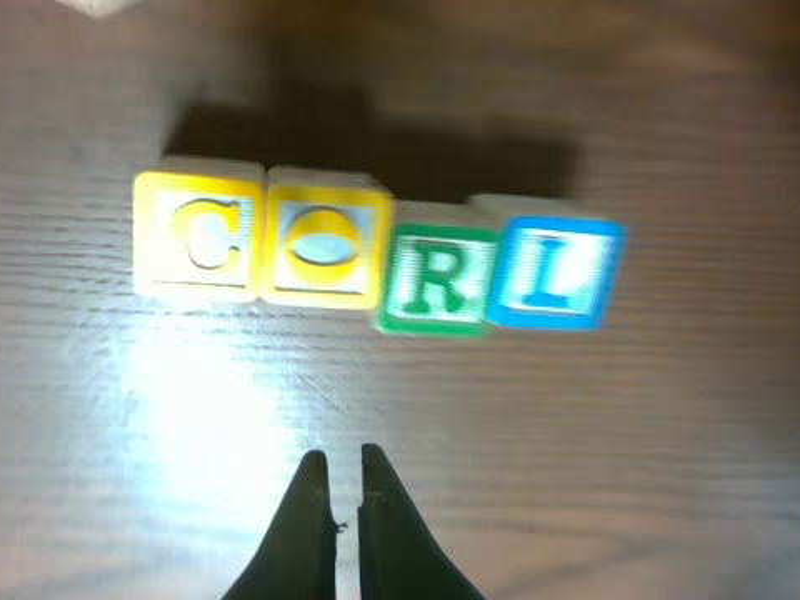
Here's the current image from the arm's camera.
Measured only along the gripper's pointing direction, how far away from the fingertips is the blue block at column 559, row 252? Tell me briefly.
Approx. 60 millimetres.

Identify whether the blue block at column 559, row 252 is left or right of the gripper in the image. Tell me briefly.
The blue block at column 559, row 252? right.

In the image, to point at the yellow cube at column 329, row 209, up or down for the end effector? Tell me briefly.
Up, in its own frame.

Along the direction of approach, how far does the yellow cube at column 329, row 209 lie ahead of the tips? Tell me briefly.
The yellow cube at column 329, row 209 is 53 millimetres ahead.

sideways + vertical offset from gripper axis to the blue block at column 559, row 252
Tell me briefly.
Move 59 millimetres right and 24 millimetres up.

